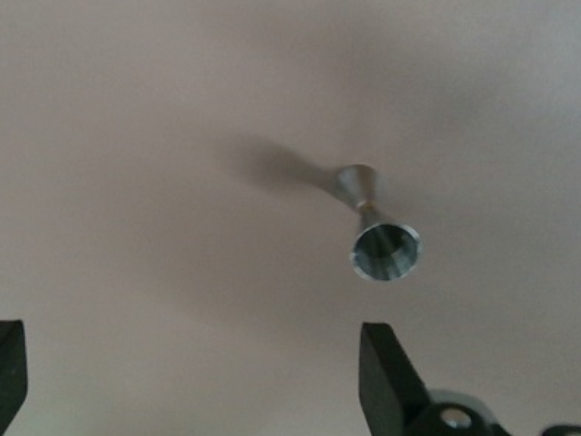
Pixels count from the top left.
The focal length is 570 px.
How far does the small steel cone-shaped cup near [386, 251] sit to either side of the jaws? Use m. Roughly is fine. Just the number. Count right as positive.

+0.12

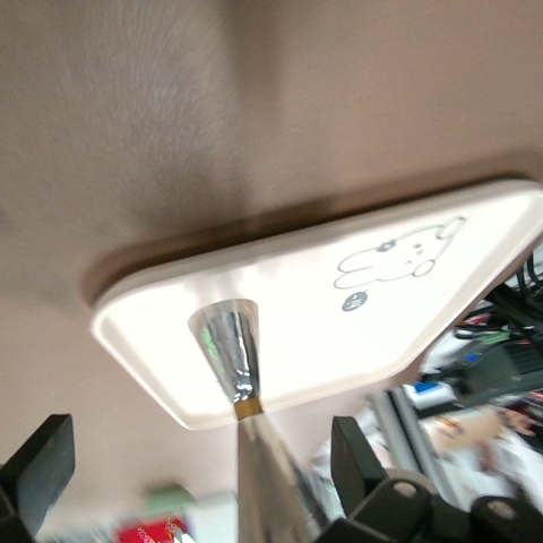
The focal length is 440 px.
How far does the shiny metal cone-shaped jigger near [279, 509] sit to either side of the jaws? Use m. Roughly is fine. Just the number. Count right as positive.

+0.03

